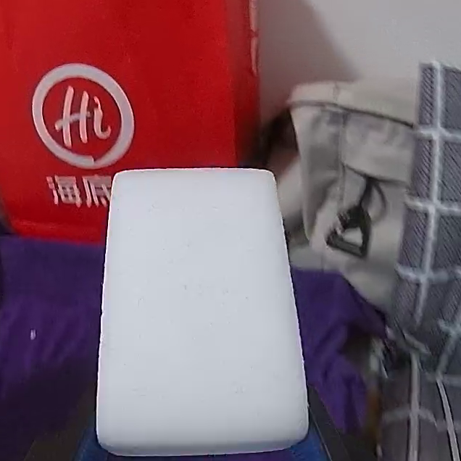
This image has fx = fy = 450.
Query: A hand reaching in from which edge of the photo is more likely to knock the red paper bag near (101,66), right or left?
Result: left
Query: To group a napkin with the purple towel near (1,367), which side of the photo, right or left, should it be placed on?
Result: left
